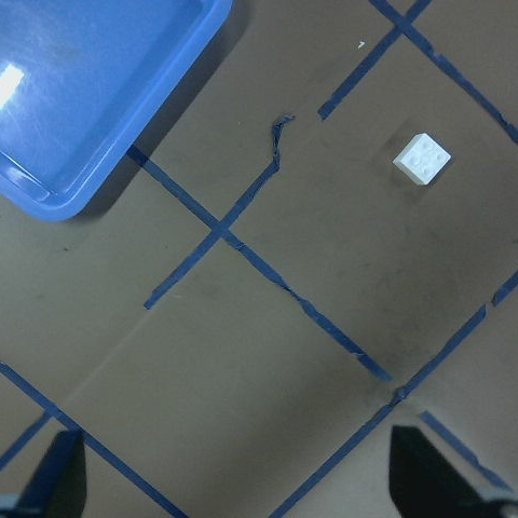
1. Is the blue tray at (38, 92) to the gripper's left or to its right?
left
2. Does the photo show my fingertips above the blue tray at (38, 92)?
no
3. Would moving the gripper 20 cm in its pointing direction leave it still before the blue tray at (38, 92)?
yes
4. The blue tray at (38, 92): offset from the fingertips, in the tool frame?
left by 15.5 cm; up by 17.4 cm; forward by 30.9 cm
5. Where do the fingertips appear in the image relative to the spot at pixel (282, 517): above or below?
above
